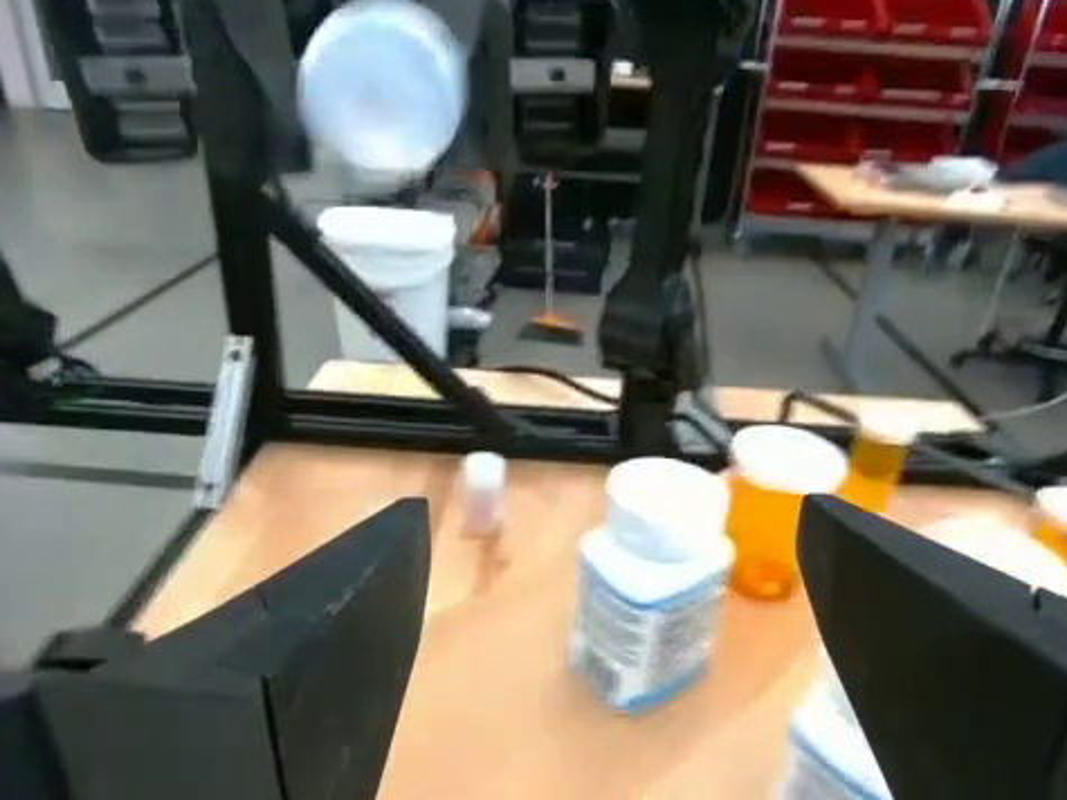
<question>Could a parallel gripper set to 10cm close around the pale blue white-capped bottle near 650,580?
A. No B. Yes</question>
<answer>B</answer>
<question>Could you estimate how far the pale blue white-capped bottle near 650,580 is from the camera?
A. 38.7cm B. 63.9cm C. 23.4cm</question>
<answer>C</answer>
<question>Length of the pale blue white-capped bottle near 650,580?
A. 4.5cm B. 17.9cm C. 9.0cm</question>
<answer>C</answer>
